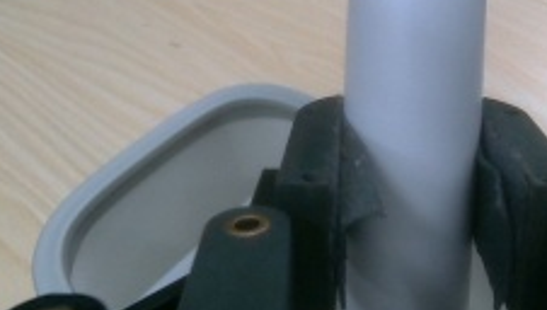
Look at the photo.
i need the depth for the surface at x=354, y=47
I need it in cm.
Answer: It's roughly 8.6 centimeters from the lens.
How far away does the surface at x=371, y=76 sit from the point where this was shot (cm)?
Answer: Depth: 8.4 centimeters.
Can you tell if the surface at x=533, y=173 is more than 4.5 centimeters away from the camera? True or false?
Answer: True
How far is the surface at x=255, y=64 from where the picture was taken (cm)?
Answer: Its depth is about 32.0 centimeters.
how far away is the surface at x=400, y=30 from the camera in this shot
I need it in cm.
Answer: That's 8.0 centimeters.
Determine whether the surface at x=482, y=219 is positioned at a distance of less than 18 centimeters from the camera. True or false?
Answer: True
